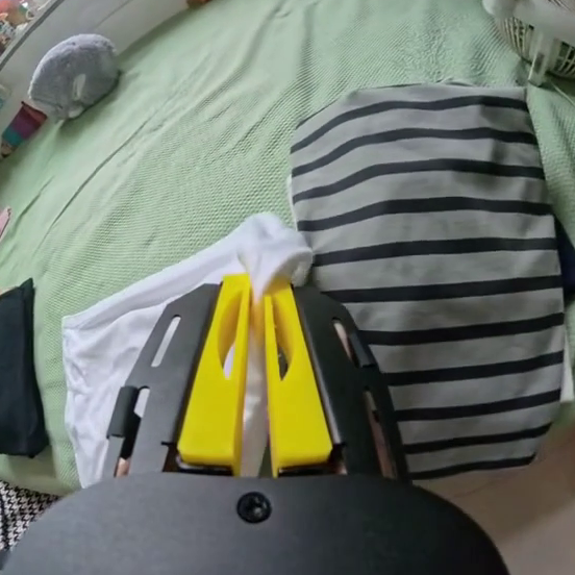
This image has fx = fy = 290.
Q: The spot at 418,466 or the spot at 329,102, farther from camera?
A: the spot at 329,102
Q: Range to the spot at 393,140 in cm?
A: 21.6 centimetres
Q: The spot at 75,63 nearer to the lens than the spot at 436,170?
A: no
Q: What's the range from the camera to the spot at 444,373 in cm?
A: 20.2 centimetres
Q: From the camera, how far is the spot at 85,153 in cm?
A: 63.2 centimetres
